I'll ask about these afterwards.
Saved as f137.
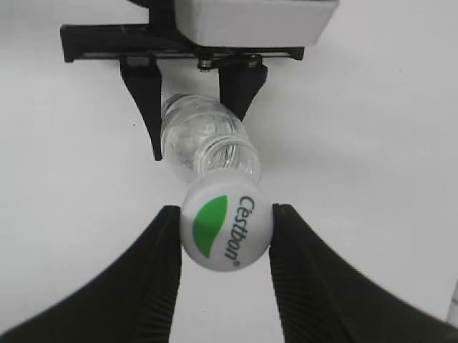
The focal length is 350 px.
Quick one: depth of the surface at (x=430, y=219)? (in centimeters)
approximately 41.2 centimetres

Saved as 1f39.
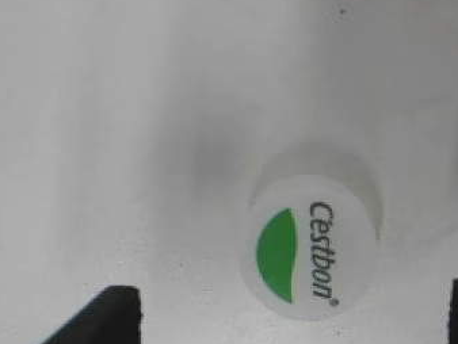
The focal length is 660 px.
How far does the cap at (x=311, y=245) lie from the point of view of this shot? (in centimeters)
approximately 14.1 centimetres

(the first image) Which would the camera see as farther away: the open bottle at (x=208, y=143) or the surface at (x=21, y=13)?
the surface at (x=21, y=13)

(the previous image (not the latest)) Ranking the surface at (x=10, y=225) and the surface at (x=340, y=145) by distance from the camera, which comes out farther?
the surface at (x=340, y=145)

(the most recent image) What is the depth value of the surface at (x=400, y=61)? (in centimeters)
approximately 14.1 centimetres

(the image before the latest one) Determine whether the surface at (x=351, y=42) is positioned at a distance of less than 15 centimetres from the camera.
no

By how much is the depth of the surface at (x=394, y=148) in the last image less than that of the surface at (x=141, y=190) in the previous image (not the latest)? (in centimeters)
18.0 centimetres

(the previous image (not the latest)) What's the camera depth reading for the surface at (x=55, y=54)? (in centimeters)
approximately 28.9 centimetres

